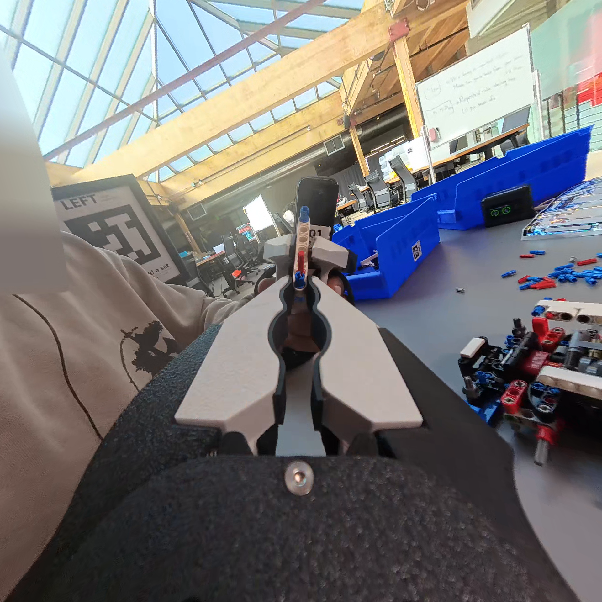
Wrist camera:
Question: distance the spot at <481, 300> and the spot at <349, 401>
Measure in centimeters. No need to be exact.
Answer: 32 cm

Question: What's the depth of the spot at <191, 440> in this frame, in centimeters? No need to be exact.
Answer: 6 cm

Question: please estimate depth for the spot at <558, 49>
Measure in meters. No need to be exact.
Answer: 3.53 m

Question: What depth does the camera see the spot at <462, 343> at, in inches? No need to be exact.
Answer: 10 in

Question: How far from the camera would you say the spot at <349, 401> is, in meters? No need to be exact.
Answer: 0.07 m

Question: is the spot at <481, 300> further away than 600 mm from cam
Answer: no

